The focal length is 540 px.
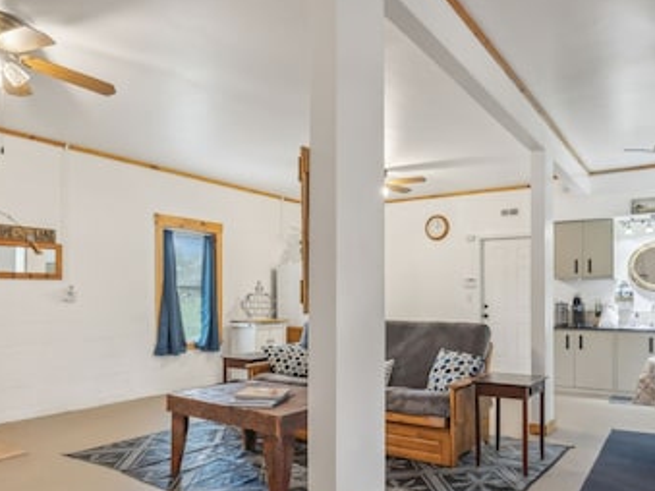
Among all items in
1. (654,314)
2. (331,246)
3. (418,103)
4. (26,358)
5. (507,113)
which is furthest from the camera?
(654,314)

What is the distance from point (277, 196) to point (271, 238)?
0.63 m

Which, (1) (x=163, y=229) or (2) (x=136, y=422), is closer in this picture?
(2) (x=136, y=422)

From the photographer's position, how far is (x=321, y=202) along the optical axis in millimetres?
1867

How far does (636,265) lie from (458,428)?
3.98 m

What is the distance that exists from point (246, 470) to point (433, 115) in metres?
3.11

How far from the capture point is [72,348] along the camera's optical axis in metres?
5.43

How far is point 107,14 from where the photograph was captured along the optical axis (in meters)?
3.10

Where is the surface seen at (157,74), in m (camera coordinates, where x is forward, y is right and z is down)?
(3.87, -1.13, -1.12)

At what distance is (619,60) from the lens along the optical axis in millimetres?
3434

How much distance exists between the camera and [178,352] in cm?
627

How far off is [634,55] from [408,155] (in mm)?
2707

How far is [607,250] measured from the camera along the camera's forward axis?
6241 mm

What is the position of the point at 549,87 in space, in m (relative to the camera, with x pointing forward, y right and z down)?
(3.90, 1.60, -1.11)

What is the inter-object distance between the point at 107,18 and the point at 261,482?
2.79 m

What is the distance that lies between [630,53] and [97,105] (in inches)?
151

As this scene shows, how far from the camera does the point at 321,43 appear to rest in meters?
1.91

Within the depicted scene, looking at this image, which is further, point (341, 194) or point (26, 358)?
point (26, 358)

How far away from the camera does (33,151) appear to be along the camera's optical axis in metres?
5.35

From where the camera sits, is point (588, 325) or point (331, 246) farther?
point (588, 325)

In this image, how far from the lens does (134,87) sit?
4123 mm

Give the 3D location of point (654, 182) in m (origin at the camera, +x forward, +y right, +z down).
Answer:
(6.13, 3.81, -0.71)

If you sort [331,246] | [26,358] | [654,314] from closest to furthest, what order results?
[331,246] < [26,358] < [654,314]
